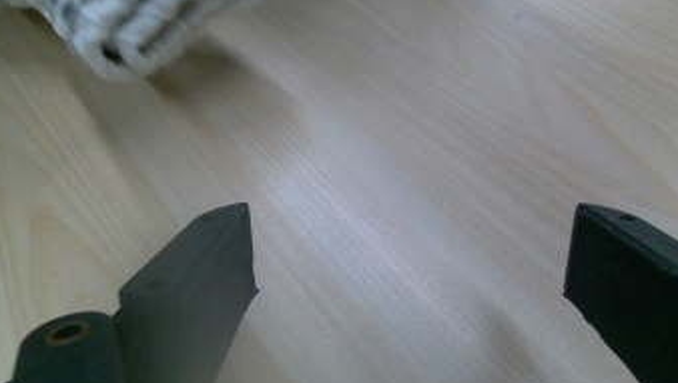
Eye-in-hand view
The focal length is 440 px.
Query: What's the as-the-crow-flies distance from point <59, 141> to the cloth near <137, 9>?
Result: roughly 6.8 cm
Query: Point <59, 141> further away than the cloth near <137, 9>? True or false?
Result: true
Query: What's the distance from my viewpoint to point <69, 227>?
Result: roughly 15.5 cm
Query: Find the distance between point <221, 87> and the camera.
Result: roughly 18.6 cm
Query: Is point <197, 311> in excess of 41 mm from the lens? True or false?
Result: true
